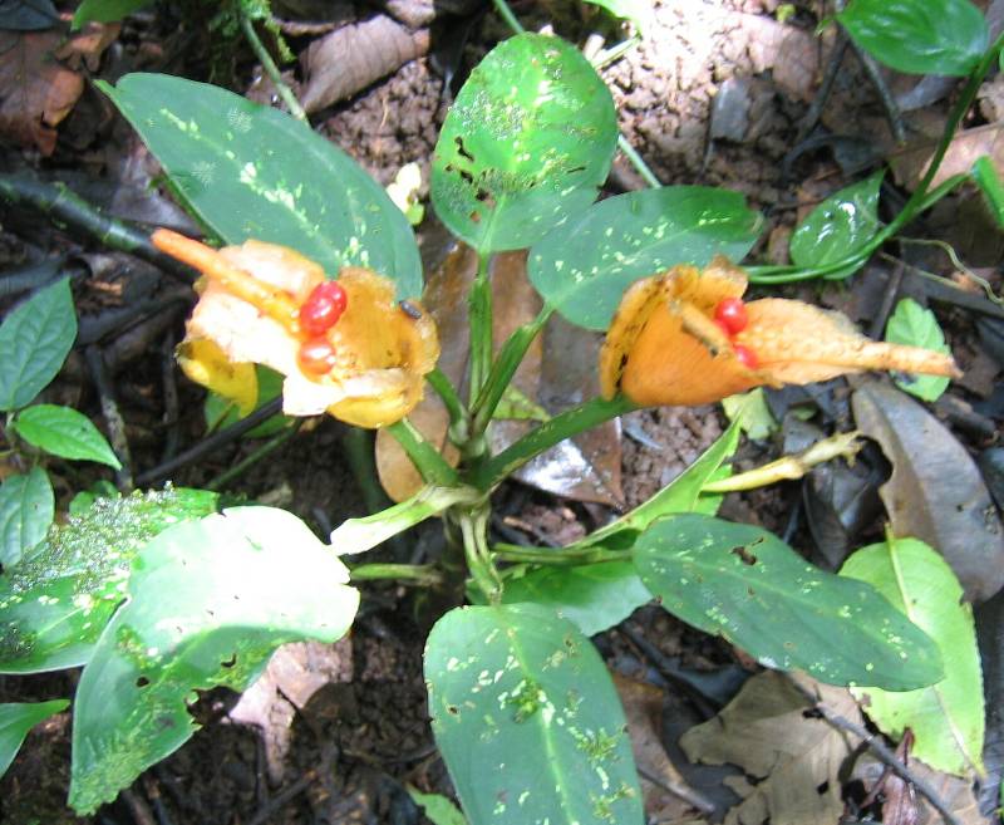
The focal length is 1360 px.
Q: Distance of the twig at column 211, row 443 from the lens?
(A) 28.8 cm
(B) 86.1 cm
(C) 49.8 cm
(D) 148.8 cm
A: (C)
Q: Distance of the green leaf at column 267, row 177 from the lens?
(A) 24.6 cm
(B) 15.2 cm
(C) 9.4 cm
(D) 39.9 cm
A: (D)
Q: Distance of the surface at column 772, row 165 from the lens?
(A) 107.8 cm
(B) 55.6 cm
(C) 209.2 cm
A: (B)
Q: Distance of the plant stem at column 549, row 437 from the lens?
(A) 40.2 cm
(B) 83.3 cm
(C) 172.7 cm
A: (A)
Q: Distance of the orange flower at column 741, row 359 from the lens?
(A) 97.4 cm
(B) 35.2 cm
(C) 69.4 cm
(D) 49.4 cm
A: (B)
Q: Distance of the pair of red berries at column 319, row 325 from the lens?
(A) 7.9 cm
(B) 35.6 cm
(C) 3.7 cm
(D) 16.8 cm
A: (B)
